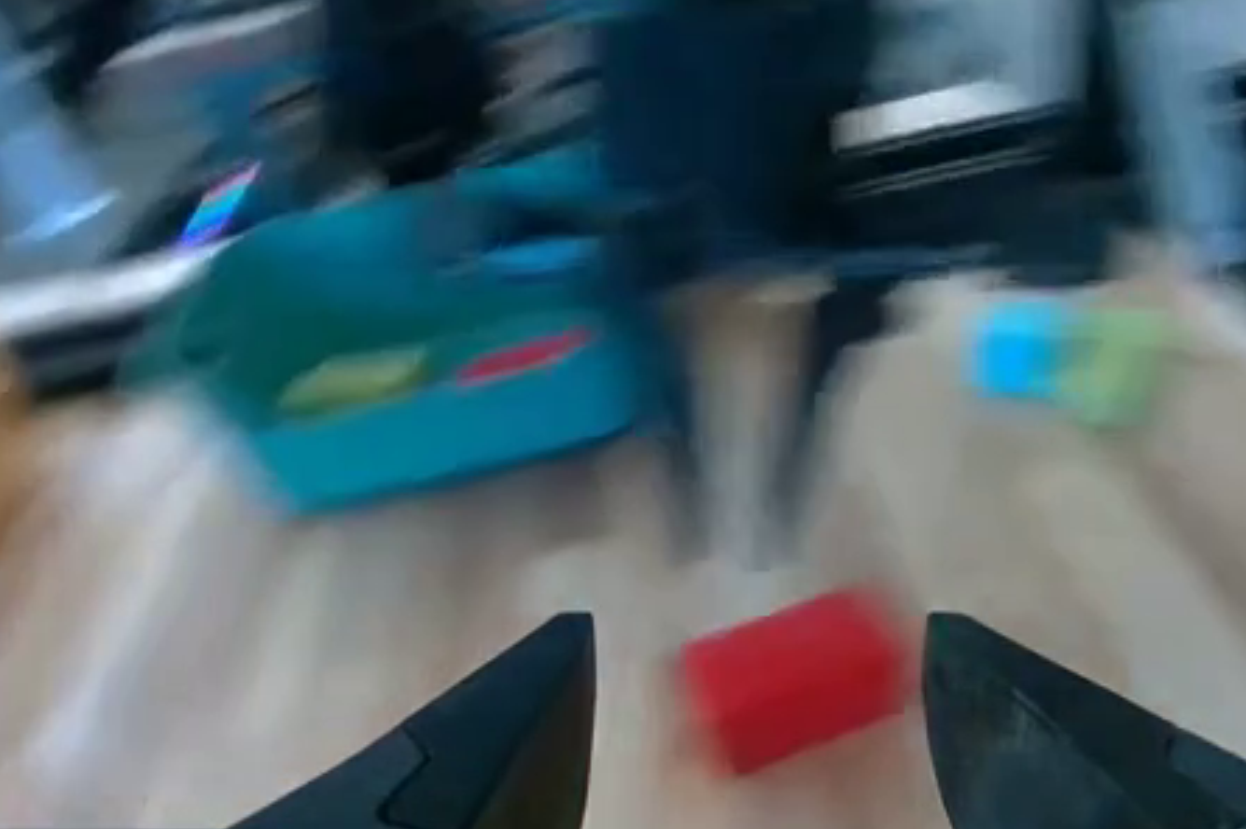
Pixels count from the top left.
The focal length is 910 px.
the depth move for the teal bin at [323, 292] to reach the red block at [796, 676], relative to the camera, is closer
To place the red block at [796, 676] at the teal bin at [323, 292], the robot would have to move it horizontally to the left in the image.
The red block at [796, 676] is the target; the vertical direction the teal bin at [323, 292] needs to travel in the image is down.
